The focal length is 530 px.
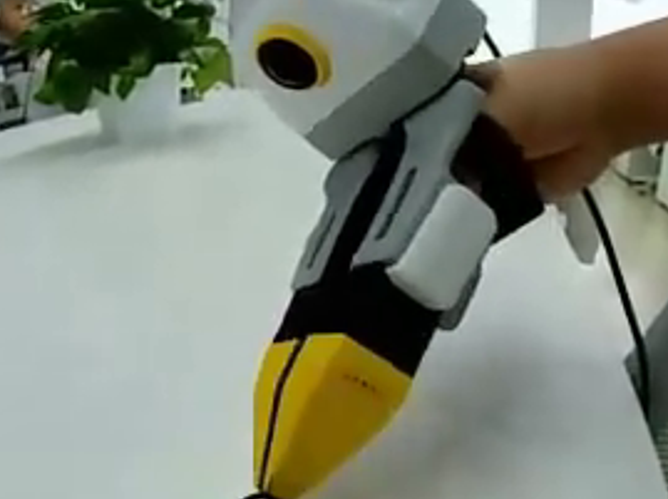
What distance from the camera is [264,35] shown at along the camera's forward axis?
16.5 cm

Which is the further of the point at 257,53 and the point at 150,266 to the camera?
the point at 150,266

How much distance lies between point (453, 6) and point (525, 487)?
6.53 inches

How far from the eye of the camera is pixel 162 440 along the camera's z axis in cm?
17.9

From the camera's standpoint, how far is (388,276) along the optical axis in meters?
0.140

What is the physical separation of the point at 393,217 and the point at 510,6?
5661 mm

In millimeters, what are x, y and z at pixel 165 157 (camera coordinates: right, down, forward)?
(-222, -125, 669)

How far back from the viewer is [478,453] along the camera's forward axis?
18.2 cm

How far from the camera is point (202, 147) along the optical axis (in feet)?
2.400

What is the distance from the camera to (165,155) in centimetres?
68.2

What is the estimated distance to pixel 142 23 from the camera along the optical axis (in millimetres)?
698

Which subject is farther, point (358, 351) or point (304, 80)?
point (304, 80)

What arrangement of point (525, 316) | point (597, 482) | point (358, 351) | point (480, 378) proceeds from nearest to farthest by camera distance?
point (358, 351) < point (597, 482) < point (480, 378) < point (525, 316)

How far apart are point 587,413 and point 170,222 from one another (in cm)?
33.8

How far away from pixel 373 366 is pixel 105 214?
1.239 ft

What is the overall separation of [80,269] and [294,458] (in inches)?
10.03

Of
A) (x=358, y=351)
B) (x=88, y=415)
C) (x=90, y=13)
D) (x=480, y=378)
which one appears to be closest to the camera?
(x=358, y=351)

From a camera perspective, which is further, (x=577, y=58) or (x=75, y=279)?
(x=75, y=279)

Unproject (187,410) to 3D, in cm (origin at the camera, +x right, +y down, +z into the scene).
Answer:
(-5.8, 6.4, 19.7)

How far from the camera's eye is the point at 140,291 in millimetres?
296

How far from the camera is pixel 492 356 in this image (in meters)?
0.247

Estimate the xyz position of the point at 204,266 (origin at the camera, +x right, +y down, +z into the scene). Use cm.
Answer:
(-8.3, 1.1, 33.2)

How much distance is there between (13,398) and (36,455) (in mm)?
43
